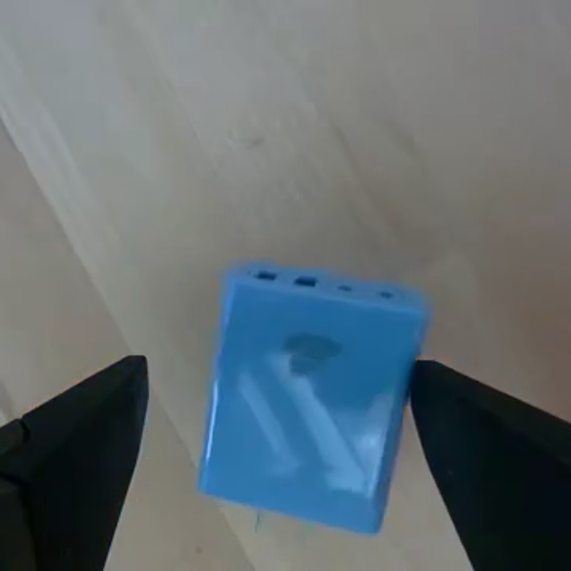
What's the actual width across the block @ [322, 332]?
40 millimeters
